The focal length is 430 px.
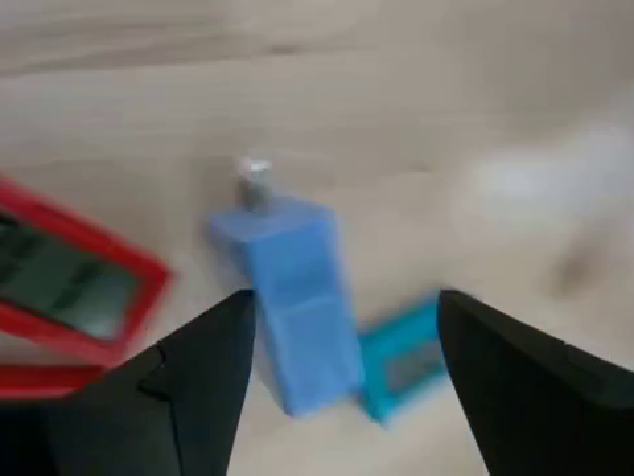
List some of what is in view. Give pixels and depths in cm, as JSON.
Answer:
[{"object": "upright light blue block", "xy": [289, 286], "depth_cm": 11.6}]

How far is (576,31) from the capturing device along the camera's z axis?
0.21m

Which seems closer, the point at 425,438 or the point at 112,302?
the point at 112,302

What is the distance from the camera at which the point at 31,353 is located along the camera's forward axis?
0.13 meters

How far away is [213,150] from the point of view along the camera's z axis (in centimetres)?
14.2

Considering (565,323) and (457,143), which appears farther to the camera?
(565,323)

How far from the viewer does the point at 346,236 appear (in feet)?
0.56

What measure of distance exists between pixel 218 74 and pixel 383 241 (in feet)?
0.30

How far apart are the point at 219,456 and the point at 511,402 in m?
0.05

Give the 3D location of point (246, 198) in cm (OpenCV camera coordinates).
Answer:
(-2.5, -1.4, 15.0)

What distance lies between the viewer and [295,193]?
158 mm

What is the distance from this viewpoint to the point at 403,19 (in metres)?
0.17

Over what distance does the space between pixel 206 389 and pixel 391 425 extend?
5.99 inches

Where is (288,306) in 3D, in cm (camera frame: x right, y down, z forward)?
(-0.8, 1.8, 11.6)

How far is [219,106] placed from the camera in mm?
140

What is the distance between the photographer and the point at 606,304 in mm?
262

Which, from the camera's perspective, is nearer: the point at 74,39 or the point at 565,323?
the point at 74,39

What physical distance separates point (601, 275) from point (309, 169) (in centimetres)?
20.3
